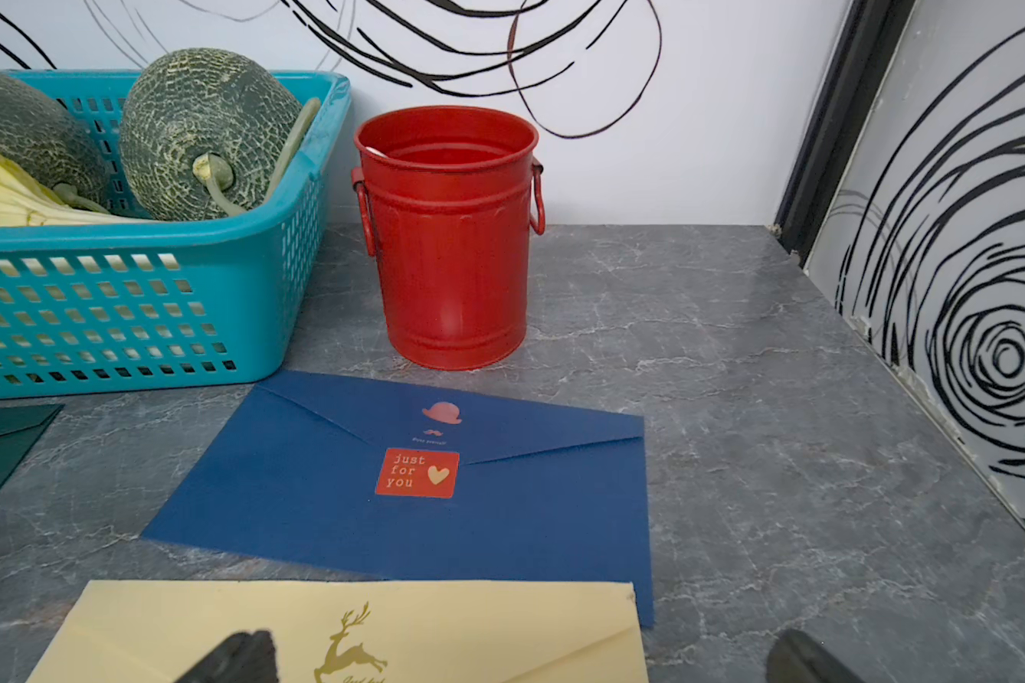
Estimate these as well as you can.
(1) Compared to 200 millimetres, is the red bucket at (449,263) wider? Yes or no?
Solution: No.
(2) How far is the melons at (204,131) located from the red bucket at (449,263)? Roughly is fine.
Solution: Around 173 millimetres, point to point.
